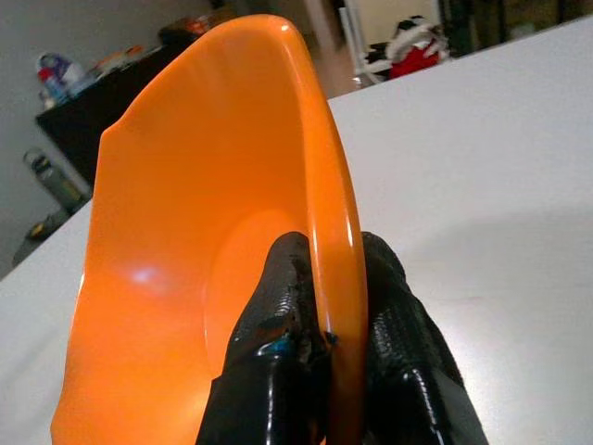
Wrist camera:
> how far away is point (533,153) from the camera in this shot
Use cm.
32.4 centimeters
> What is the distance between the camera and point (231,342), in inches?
2.5 inches
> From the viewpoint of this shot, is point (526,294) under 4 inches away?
no
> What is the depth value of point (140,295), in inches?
8.0 inches
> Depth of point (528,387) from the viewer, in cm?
18.9 centimeters
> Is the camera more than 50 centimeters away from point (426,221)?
no
